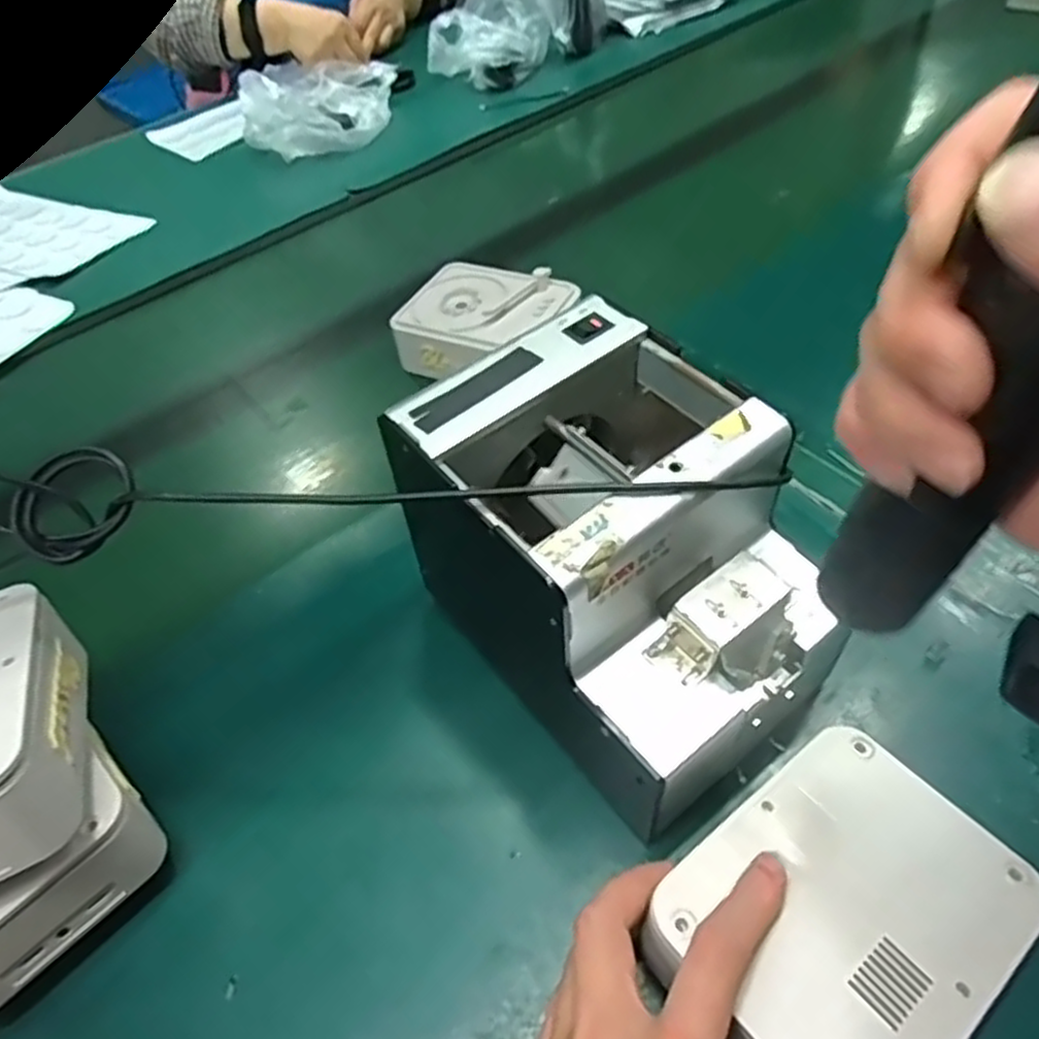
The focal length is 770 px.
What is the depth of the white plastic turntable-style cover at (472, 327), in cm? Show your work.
Opposite edges: (403, 370), (564, 280)
Real size ~ 14.3 cm
Size in pixels = sqrt((564 - 403)**2 + (370 - 280)**2) = 184 px
Distance = focal length * real size / size in pixels = 770 * 14.3 / 184 = 59.8 cm
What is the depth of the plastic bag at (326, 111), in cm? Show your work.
Opposite edges: (241, 112), (390, 110)
Real size ~ 18.0 cm
Size in pixels = sqrt((390 - 241)**2 + (112 - 110)**2) = 149 px
Distance = focal length * real size / size in pixels = 770 * 18.0 / 149 = 93.0 cm
